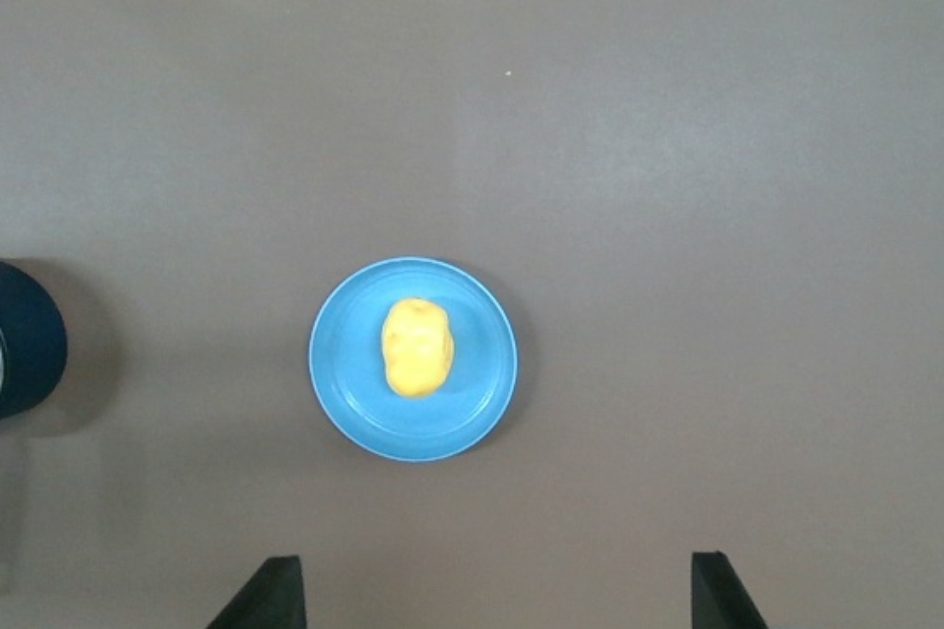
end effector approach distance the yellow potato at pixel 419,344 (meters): 0.427
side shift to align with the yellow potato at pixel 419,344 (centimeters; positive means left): +9.4
